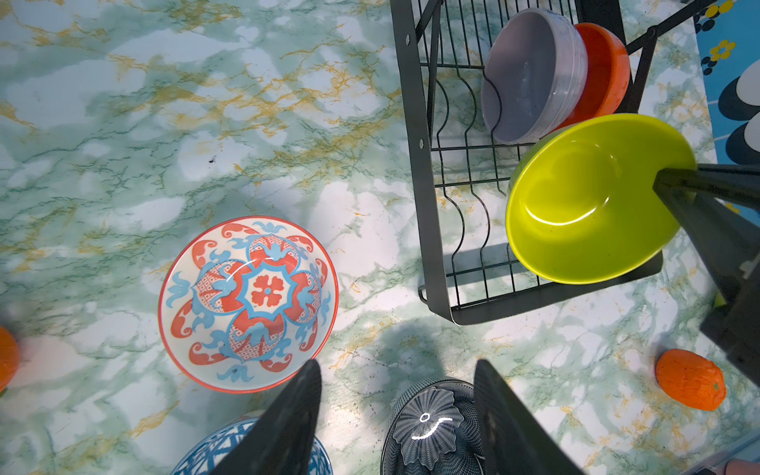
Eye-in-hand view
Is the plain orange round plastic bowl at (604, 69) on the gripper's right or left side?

right

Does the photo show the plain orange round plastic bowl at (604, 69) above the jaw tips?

yes

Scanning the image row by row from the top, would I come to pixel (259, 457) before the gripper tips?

no

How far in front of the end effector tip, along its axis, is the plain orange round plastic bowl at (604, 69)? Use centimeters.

23.2 centimeters

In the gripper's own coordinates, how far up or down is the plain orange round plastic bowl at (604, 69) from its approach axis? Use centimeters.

9.7 centimeters up

